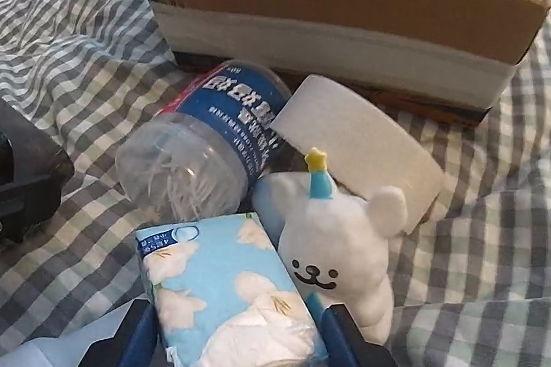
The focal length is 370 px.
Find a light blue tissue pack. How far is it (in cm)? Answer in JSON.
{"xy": [229, 309], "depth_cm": 10.8}
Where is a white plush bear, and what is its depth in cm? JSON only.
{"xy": [335, 262], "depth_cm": 12.1}
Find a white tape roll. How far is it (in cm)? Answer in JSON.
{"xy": [359, 144], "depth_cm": 12.7}
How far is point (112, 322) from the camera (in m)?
0.123
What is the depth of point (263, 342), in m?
0.101
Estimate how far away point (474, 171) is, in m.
0.187
